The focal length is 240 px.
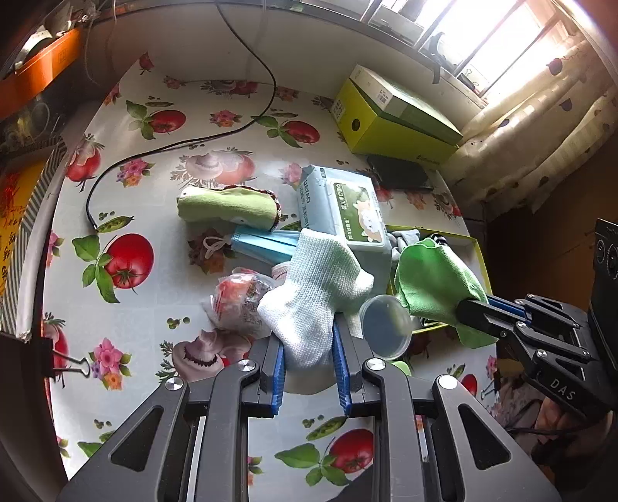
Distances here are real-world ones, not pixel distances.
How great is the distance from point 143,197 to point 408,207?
1.436ft

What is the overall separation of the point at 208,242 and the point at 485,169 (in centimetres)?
67.5

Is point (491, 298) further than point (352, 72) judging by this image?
No

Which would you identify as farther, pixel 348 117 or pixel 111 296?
pixel 348 117

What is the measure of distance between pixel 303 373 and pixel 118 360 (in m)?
0.220

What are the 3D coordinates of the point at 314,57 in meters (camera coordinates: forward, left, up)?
(0.357, -0.016, 0.413)

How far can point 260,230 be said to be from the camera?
25.8 centimetres

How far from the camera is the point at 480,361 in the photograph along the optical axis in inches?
13.42

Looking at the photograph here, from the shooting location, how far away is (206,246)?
0.839ft

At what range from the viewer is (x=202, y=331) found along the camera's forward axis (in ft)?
0.733

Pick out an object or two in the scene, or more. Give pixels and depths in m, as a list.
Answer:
- small plastic bag [240,301]: 0.222 m
- pale green-and-white sock [313,294]: 0.105 m
- blue face mask [263,243]: 0.247 m

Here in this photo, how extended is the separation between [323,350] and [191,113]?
0.431 metres

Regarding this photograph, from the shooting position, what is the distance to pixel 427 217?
0.425 meters

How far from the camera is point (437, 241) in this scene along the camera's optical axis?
1.153 ft

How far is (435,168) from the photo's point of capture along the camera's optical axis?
0.512m

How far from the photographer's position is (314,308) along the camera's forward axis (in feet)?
0.336

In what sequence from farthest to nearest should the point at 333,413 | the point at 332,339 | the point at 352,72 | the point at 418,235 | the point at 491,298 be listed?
the point at 352,72
the point at 418,235
the point at 333,413
the point at 491,298
the point at 332,339

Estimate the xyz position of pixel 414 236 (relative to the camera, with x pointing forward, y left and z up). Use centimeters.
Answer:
(30.8, -15.0, 3.1)
